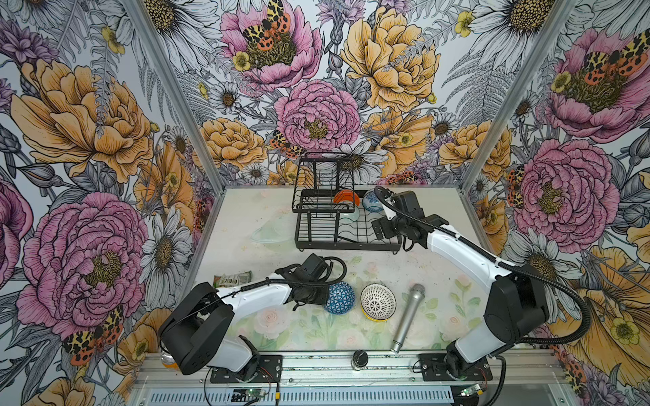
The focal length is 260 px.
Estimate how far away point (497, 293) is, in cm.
45.4
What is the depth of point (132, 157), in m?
0.73
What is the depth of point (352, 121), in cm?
102.6
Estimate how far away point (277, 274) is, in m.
0.62
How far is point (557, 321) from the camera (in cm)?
77.7
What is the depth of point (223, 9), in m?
0.75
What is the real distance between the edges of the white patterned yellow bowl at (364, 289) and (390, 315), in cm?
11.2
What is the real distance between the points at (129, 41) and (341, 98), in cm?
64.8
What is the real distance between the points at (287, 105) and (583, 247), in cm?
101.8
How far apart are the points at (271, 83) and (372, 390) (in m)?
1.03
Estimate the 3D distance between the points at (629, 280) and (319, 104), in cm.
99.3
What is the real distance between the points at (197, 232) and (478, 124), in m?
1.24
